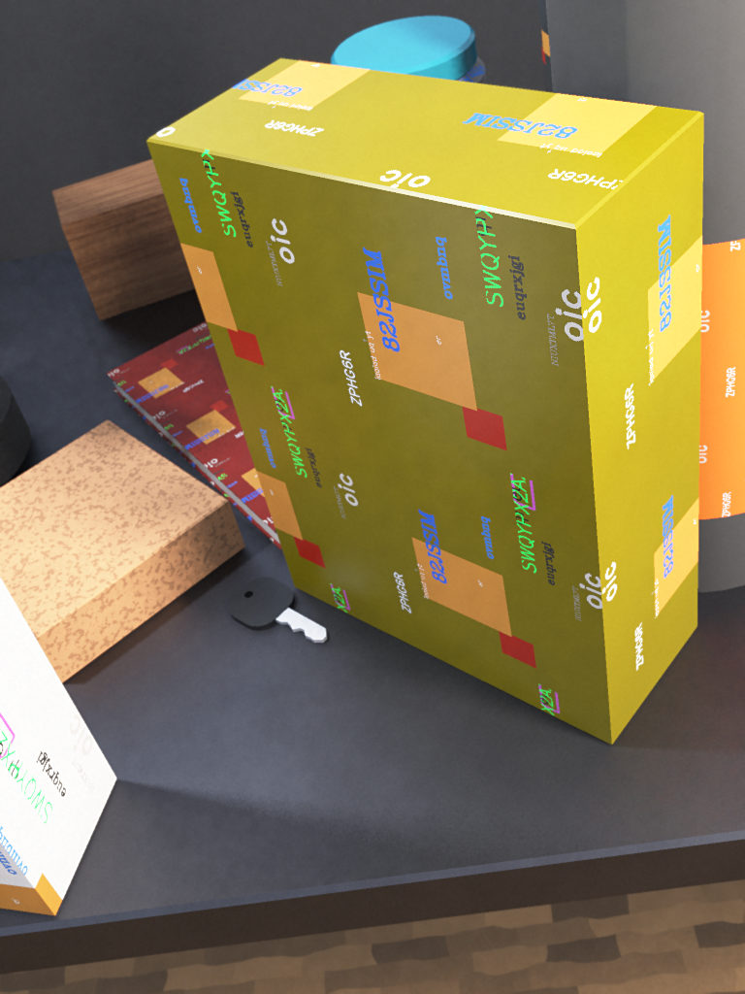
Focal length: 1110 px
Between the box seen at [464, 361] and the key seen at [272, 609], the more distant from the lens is the key.
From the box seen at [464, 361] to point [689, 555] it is 13 centimeters.
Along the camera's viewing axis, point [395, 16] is 100 centimeters out.
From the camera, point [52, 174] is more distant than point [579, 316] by 81 centimeters.
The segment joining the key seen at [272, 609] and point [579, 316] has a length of 23 centimeters.
